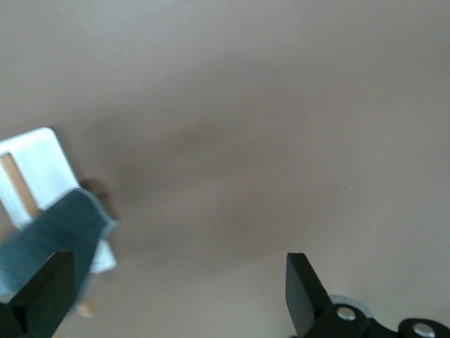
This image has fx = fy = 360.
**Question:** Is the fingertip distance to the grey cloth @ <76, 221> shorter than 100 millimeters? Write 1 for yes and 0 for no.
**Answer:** 0

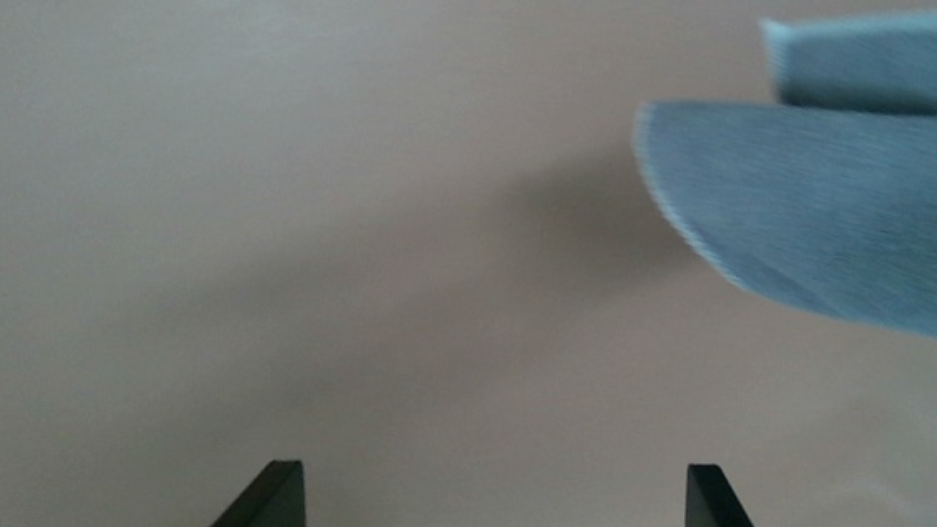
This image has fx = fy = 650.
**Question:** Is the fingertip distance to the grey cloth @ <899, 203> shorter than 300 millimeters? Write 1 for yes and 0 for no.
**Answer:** 1

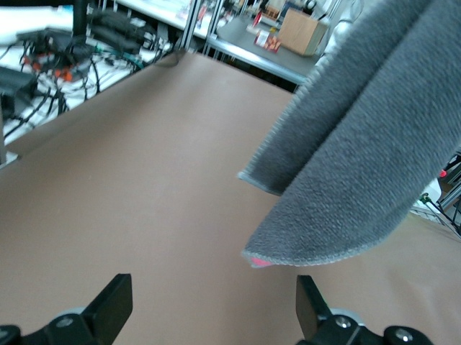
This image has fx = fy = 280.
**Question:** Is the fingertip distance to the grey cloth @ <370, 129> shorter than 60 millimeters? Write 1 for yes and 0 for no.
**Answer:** 0

